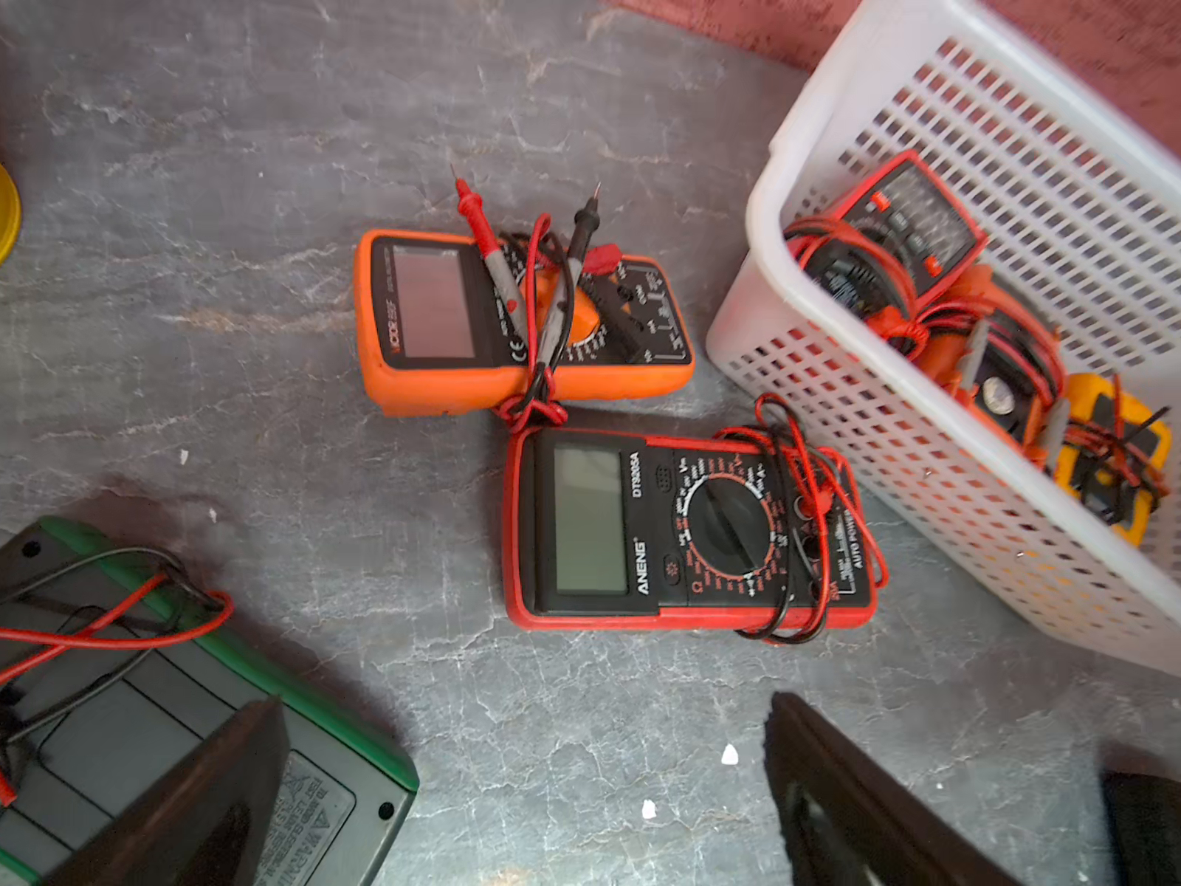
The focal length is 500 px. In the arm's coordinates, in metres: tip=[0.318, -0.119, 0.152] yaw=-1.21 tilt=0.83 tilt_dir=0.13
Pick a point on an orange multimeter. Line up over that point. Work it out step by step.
Orange multimeter: at (440, 345)
Where the gripper would land: (445, 663)
Offset right in the picture ≈ -0.012 m
Offset up in the picture ≈ 0.123 m
Picture right, in the arm's axes = (cos(yaw), sin(yaw)) = (cos(-1.21), sin(-1.21)) = (0.353, -0.936)
Picture up, in the arm's axes = (-sin(yaw), cos(yaw)) = (0.936, 0.353)
Move = offset right × picture right + offset up × picture up = -0.012 × (0.353, -0.936) + 0.123 × (0.936, 0.353) = (0.111, 0.055) m
Target = tip + move = (0.318, -0.119) + (0.111, 0.055) = (0.429, -0.064) m
Length of the move = √(0.111² + 0.055²) = 0.124 m
Lined up already (within 0.02 m)? 0.124 ≥ 0.02, so no
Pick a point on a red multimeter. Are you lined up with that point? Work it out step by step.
Red multimeter: at (656, 533)
Where the gripper would land: (445, 663)
Offset right in the picture ≈ 0.093 m
Offset up in the picture ≈ 0.054 m
Picture right, in the arm's axes = (cos(yaw), sin(yaw)) = (cos(-1.21), sin(-1.21)) = (0.353, -0.936)
Picture up, in the arm's axes = (-sin(yaw), cos(yaw)) = (0.936, 0.353)
Move = offset right × picture right + offset up × picture up = 0.093 × (0.353, -0.936) + 0.054 × (0.936, 0.353) = (0.083, -0.068) m
Target = tip + move = (0.318, -0.119) + (0.083, -0.068) = (0.401, -0.187) m
Length of the move = √(0.083² + (-0.068)²) = 0.107 m
Lined up (within 0.02 m)? 0.107 ≥ 0.02, so no
